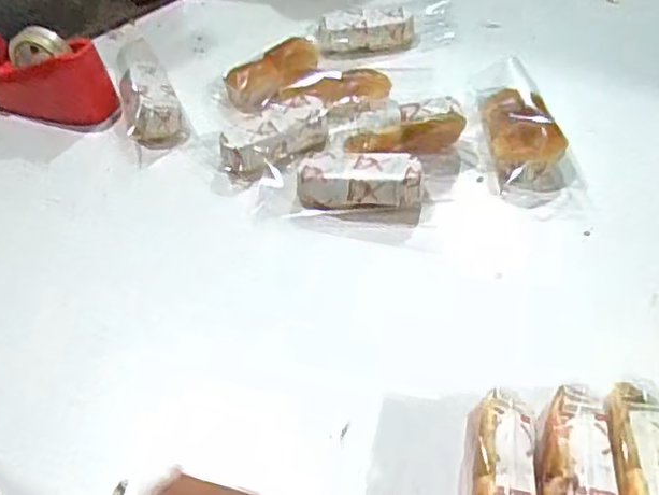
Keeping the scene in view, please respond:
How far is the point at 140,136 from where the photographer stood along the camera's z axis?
0.83 metres

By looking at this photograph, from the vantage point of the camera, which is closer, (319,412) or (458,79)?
(319,412)

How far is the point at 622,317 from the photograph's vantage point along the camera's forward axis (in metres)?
0.59

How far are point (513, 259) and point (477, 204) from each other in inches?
3.34

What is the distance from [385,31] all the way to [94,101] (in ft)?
1.42

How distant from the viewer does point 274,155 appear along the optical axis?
2.496ft

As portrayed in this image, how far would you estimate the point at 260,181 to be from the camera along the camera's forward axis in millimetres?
757

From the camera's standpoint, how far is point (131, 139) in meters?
0.85

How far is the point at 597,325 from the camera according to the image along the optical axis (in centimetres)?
58.4

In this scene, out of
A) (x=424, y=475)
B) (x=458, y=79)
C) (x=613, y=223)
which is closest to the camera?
(x=424, y=475)

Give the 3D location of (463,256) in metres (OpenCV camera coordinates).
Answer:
(0.137, 0.009, 0.659)

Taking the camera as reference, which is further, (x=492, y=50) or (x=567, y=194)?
(x=492, y=50)

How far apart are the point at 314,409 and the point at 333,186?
25.4 centimetres

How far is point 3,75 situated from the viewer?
2.866ft

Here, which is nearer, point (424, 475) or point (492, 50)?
point (424, 475)

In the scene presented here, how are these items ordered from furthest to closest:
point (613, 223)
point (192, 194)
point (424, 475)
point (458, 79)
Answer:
point (458, 79)
point (192, 194)
point (613, 223)
point (424, 475)

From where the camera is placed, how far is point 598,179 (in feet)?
2.37

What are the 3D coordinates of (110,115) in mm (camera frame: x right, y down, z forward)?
(-313, -188, 906)

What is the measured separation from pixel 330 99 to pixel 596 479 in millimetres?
541

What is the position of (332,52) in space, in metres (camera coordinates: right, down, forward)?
(0.004, -0.285, 0.937)

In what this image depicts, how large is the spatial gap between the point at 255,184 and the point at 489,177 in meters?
0.27

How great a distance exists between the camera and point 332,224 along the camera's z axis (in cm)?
71.3

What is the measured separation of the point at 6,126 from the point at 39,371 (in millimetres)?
472
